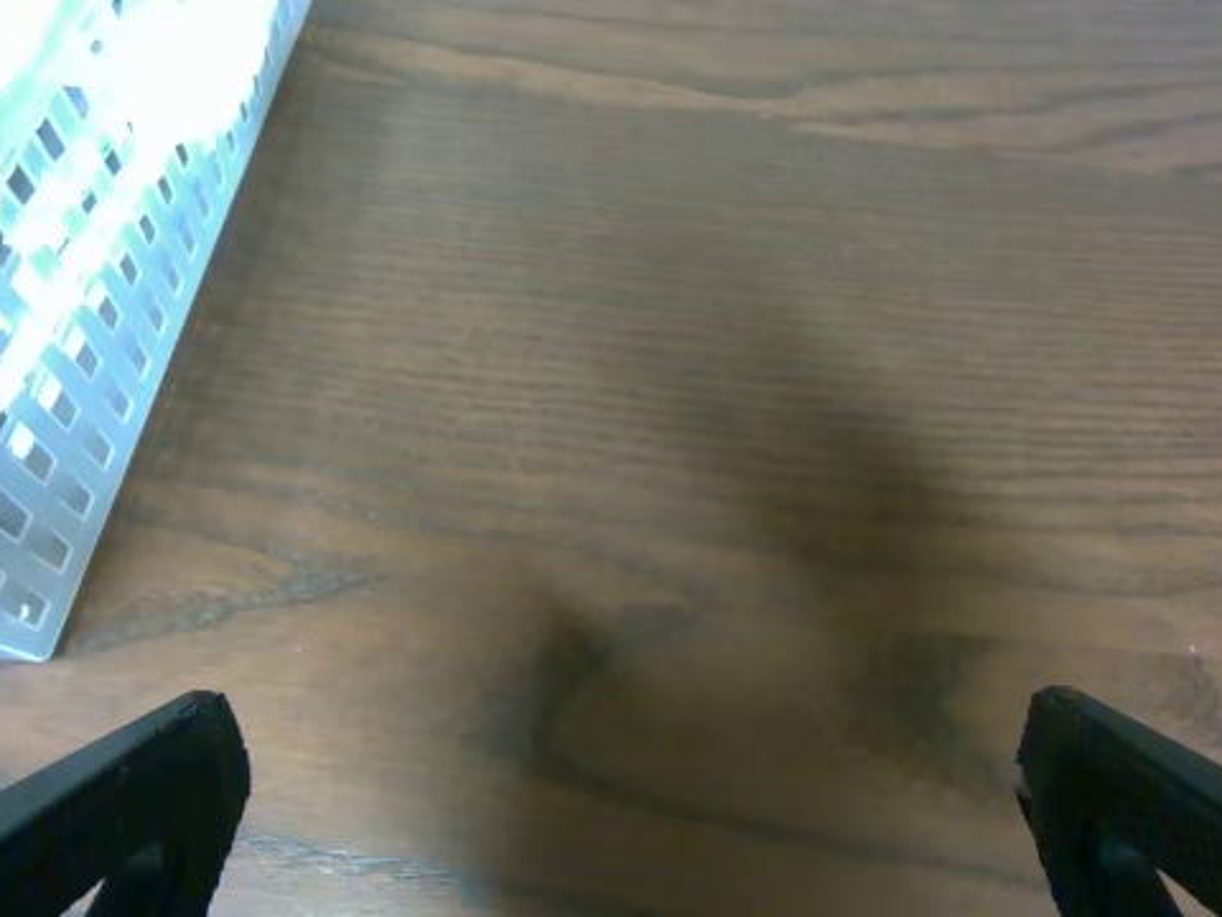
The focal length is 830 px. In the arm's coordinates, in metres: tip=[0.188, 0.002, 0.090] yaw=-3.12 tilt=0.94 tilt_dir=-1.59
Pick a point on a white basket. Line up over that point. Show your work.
White basket: at (39, 332)
Where the gripper would land: (585, 834)
Error right in the image ~ -0.117 m
Error up in the image ~ 0.087 m
Image right, in the arm's axes = (cos(yaw), sin(yaw)) = (cos(-3.12), sin(-3.12)) = (-1.000, -0.022)
Image up, in the arm's axes = (-sin(yaw), cos(yaw)) = (0.022, -1.000)
Move = error right * image right + error up * image up = -0.117 * (-1.000, -0.022) + 0.087 * (0.022, -1.000) = (0.119, -0.084) m
Target = tip + move = (0.188, 0.002) + (0.119, -0.084) = (0.307, -0.082) m
Length of the move = sqrt(0.119**2 + (-0.084)**2) = 0.146 m
Lined up before the move (within 0.02 m)? 0.146 >= 0.02, so no
